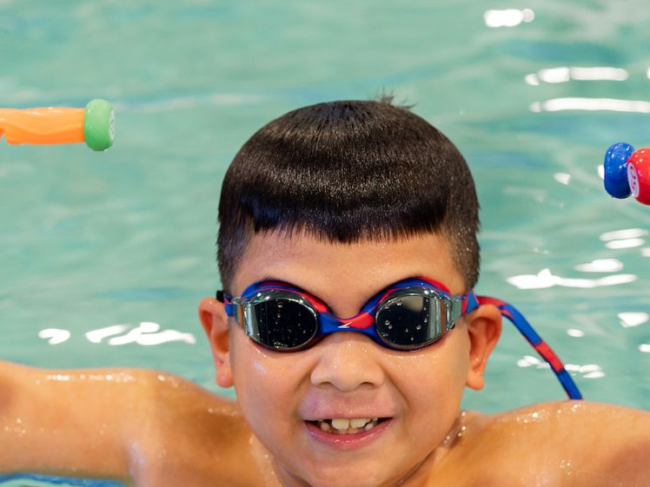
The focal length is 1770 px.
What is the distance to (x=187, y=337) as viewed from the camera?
3544 mm

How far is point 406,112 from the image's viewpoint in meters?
2.37

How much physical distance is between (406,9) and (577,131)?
1.00 meters

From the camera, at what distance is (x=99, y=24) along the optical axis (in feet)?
17.0

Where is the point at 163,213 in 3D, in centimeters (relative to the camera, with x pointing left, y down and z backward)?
(37, -7, -404)

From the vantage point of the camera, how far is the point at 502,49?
4.86 meters

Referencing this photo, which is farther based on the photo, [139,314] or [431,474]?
[139,314]

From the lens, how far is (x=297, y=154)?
7.34 feet

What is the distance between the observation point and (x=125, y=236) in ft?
13.0

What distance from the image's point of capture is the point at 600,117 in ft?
14.4

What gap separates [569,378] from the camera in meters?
2.53

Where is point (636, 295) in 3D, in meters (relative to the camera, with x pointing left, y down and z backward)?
(-0.64, 0.11, -3.64)

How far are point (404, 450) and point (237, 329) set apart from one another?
263 millimetres

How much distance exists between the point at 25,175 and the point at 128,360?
0.99 metres

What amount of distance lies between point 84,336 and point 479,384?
1.27 metres

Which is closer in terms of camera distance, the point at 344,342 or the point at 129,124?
the point at 344,342

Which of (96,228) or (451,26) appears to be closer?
(96,228)

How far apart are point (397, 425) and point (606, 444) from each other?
0.32m

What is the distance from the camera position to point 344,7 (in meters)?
5.22

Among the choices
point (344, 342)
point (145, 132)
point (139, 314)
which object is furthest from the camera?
point (145, 132)

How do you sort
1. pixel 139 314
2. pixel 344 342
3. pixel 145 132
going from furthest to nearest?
1. pixel 145 132
2. pixel 139 314
3. pixel 344 342

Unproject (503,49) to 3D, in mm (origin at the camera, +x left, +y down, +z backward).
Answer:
(-487, -529, -4853)

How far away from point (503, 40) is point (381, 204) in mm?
2798
